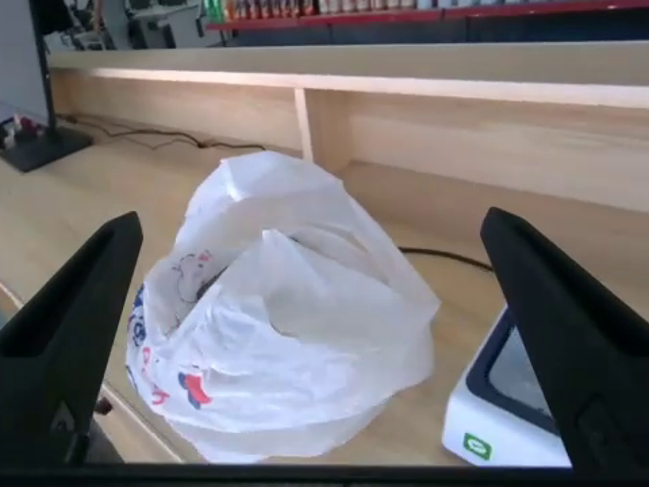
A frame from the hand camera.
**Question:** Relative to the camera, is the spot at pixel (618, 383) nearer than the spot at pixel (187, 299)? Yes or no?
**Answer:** Yes

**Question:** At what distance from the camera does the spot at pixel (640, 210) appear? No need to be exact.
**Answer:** Approximately 56 cm

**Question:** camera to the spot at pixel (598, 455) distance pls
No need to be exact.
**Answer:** Approximately 8 cm

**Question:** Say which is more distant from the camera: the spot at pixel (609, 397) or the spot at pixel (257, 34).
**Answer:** The spot at pixel (257, 34)

